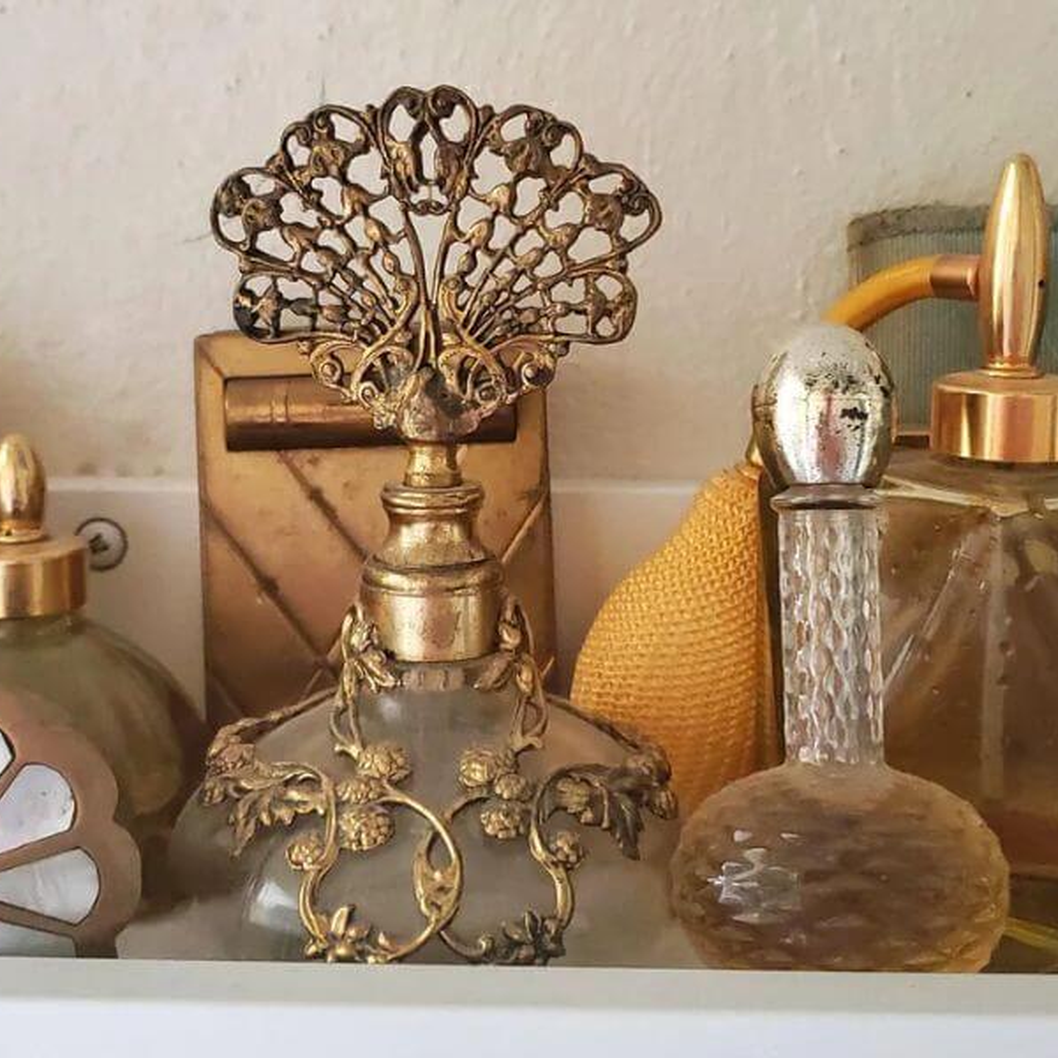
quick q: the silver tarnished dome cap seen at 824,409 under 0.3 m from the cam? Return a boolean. false
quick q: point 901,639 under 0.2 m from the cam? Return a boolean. false
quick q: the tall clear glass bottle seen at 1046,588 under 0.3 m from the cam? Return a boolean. false
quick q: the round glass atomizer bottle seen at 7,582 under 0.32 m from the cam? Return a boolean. false
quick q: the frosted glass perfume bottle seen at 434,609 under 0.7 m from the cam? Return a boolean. true
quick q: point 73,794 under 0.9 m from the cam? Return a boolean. true
